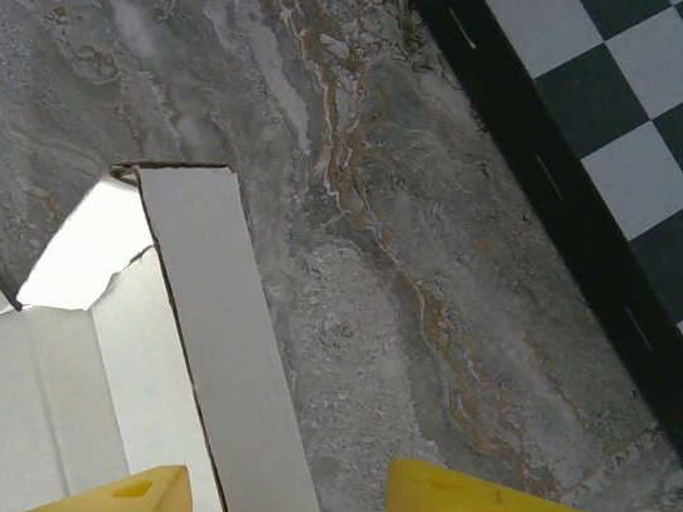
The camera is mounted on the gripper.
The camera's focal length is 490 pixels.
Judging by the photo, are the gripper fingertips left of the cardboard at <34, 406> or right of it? Right.
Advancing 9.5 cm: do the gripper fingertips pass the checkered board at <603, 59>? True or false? False.
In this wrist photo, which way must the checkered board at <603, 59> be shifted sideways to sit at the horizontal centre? Left.
